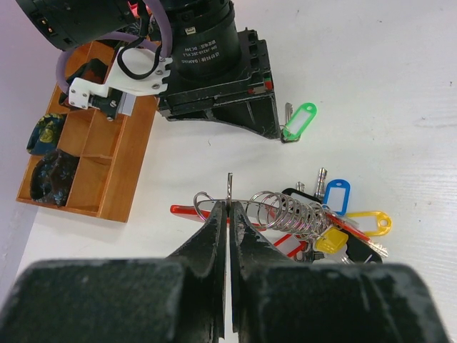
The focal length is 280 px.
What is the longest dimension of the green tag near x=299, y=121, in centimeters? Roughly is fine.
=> close to 5 centimeters
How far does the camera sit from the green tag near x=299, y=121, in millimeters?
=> The camera is 317 millimeters from the green tag near x=299, y=121.
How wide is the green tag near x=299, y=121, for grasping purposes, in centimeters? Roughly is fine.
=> Roughly 2 centimeters.
